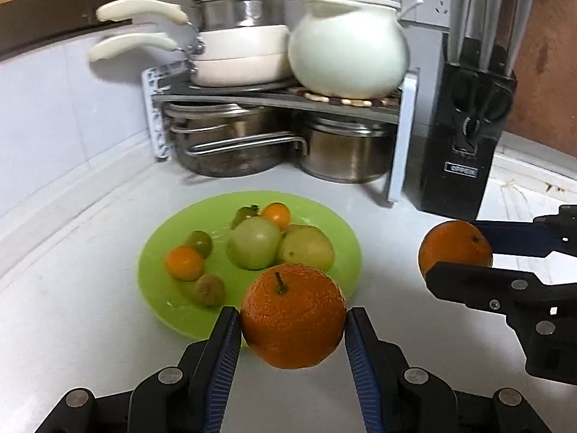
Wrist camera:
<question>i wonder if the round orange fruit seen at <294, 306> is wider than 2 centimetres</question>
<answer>yep</answer>
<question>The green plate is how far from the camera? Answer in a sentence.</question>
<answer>It's about 37.4 centimetres away.</answer>
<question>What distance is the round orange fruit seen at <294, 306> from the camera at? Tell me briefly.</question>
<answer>10.6 centimetres, roughly.</answer>
